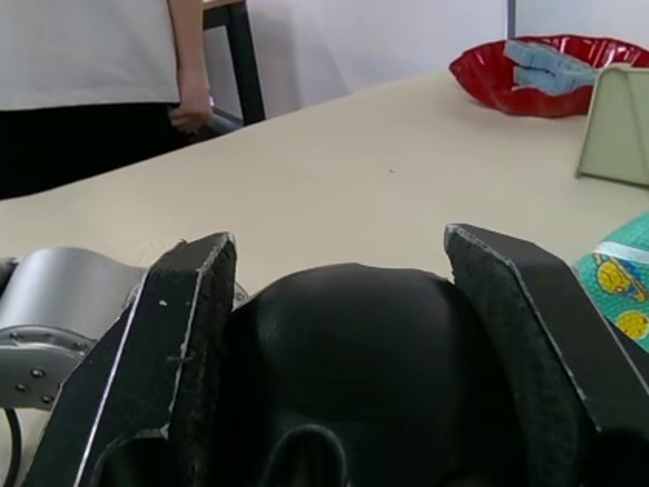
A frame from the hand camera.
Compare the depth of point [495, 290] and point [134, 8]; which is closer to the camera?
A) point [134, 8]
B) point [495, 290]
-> B
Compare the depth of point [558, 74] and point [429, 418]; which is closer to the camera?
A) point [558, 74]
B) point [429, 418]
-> B
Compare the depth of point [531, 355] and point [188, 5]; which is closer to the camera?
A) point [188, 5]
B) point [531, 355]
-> B
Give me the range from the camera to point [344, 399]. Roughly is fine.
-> 3 inches
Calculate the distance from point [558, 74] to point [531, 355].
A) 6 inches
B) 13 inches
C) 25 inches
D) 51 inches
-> C
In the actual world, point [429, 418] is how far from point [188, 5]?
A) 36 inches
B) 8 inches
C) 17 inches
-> A
